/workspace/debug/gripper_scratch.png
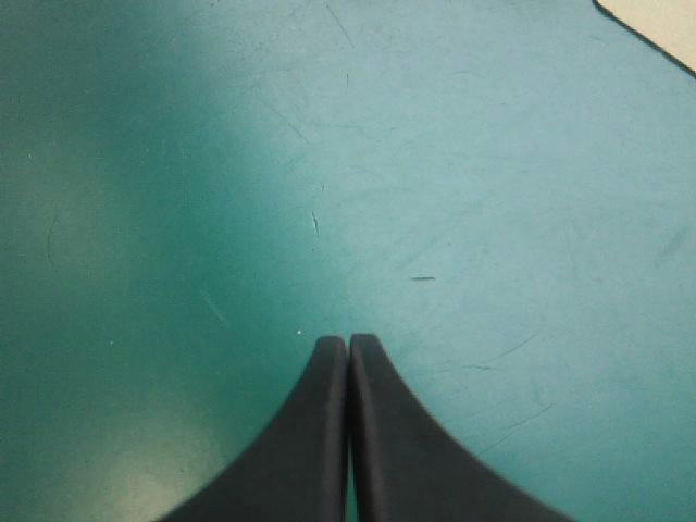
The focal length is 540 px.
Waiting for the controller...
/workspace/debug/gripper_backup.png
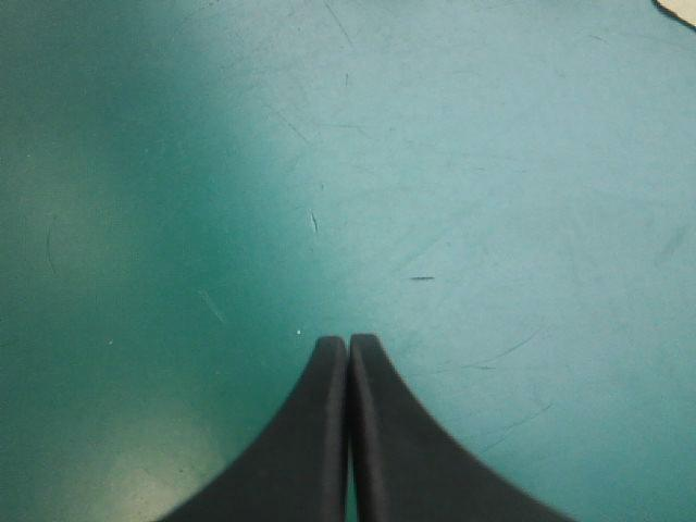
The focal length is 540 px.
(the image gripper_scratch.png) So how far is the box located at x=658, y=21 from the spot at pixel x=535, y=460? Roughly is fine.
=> About 195 millimeters.
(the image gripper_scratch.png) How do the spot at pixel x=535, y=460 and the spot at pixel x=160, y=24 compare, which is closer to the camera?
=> The spot at pixel x=535, y=460.
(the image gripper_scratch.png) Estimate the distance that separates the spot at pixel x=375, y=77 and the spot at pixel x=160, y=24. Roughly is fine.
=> About 109 millimeters.
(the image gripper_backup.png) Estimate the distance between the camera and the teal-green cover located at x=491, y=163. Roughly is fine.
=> About 228 millimeters.
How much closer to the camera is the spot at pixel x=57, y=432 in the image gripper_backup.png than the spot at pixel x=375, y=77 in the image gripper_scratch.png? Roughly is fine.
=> 37 millimeters.
